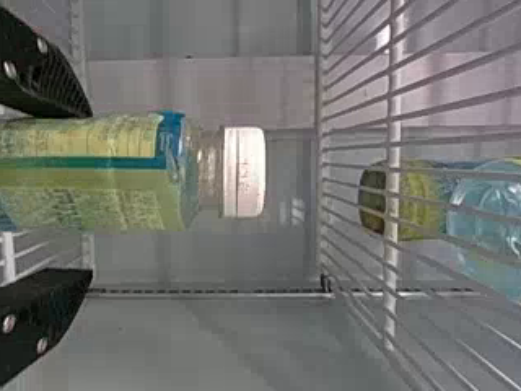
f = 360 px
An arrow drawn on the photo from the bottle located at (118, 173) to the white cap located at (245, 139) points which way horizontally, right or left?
right

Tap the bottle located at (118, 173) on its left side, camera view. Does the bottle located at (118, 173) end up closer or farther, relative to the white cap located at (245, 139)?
closer

